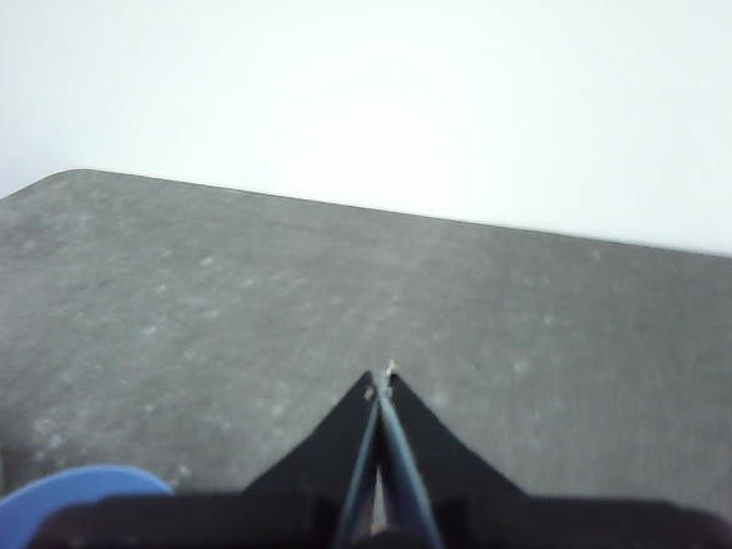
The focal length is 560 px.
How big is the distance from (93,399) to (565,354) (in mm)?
447

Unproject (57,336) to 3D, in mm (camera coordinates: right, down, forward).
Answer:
(-328, 66, 611)

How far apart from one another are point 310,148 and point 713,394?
59.0 centimetres

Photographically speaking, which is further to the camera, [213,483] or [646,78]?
[646,78]

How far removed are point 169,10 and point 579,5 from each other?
54.2cm

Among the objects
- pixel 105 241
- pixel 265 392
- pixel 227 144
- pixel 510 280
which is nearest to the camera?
pixel 265 392

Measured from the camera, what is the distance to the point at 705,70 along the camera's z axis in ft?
1.976

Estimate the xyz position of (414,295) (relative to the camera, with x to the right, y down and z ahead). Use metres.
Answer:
(0.055, 0.024, 0.644)

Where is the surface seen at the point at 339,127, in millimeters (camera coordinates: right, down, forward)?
(-38, -207, 795)

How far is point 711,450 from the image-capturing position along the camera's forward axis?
444 mm

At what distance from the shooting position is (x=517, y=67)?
672 mm

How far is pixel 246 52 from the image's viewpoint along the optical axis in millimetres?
788

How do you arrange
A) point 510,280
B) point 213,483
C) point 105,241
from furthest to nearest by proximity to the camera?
point 105,241
point 510,280
point 213,483

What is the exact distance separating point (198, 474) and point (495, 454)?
237 millimetres

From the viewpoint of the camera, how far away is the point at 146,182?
37.29 inches

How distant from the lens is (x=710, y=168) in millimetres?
650

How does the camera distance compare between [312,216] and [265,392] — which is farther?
[312,216]

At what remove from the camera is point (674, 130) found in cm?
64.3

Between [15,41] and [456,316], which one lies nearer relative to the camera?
[456,316]

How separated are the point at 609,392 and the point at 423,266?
0.267 meters

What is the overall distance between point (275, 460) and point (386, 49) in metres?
0.516

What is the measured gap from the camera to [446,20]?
675mm

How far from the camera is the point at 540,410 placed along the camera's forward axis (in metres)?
0.490
